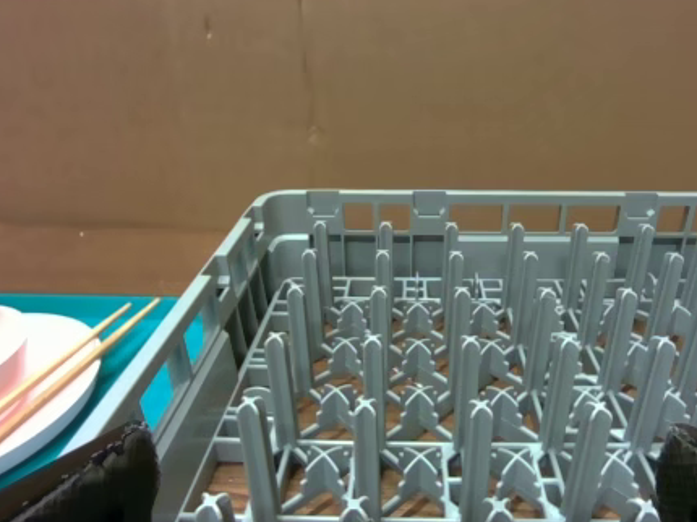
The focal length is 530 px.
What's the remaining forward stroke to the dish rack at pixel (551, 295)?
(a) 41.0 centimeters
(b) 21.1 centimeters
b
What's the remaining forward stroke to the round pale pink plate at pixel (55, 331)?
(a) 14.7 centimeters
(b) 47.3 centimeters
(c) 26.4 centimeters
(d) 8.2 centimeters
c
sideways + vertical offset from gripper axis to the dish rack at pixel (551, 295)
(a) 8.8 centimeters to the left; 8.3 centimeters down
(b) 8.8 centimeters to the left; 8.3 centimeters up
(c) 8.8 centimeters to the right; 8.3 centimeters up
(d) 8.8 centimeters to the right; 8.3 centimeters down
d
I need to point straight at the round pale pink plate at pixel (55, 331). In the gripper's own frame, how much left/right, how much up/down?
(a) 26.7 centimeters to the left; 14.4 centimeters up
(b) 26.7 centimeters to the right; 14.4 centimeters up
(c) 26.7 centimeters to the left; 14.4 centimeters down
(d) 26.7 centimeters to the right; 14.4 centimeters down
c
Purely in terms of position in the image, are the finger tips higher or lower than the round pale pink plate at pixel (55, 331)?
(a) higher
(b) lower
b
